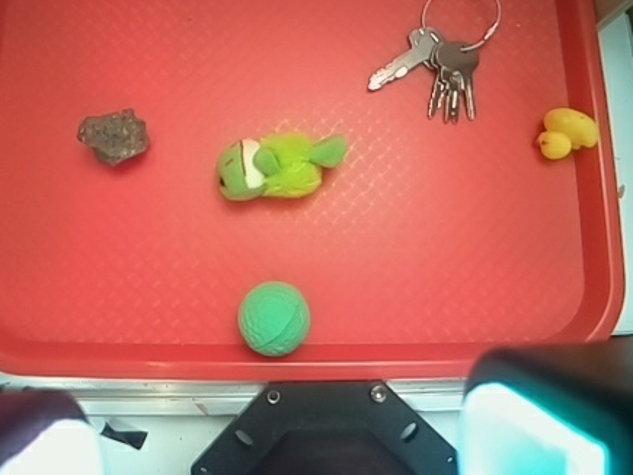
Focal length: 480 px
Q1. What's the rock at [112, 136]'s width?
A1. 3.7 centimetres

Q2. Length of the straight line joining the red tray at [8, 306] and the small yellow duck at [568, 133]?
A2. 36.0 centimetres

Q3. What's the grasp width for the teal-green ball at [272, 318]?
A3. 3.9 centimetres

